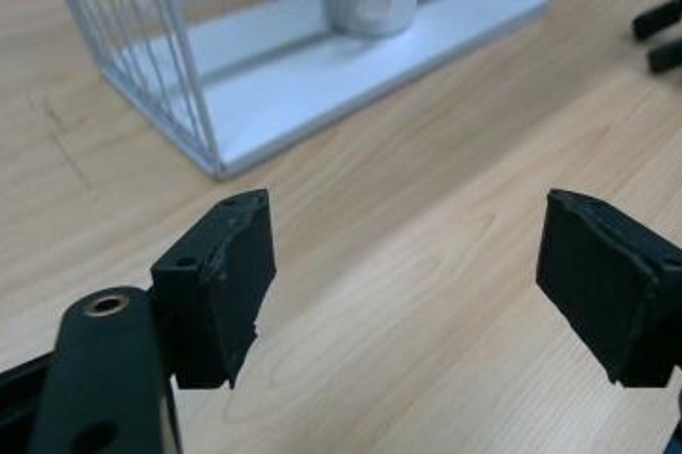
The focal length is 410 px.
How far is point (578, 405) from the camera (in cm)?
17.9
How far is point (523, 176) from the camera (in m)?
0.270
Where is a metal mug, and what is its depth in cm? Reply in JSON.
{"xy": [391, 19], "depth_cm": 33.7}
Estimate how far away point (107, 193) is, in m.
0.231
